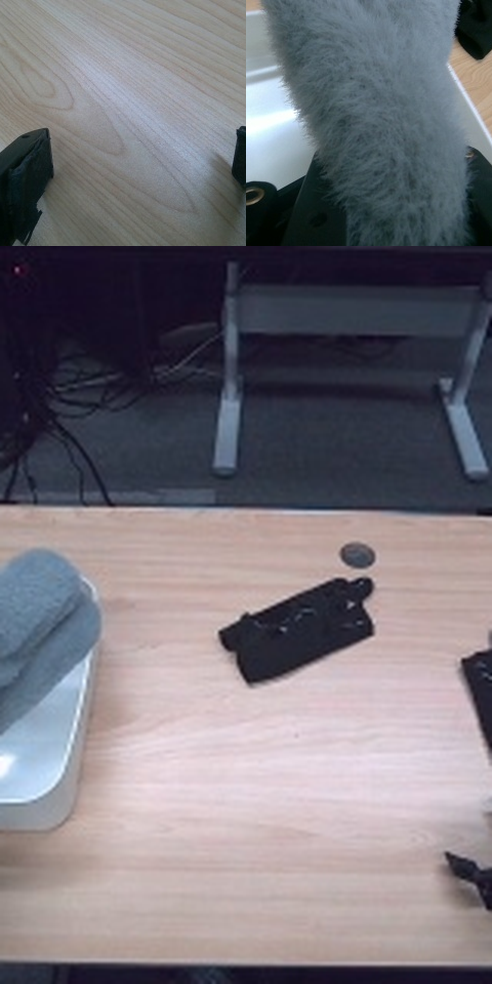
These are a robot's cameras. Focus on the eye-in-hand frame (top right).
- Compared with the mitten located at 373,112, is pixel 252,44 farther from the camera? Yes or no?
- yes
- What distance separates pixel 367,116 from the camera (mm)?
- 62 mm
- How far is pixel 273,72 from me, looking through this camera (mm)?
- 229 mm
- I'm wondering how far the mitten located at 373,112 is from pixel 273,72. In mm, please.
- 201 mm
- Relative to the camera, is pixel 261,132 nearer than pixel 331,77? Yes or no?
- no
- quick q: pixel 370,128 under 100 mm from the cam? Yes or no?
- yes
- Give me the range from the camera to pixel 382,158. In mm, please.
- 60 mm
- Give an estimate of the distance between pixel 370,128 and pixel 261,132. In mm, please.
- 176 mm
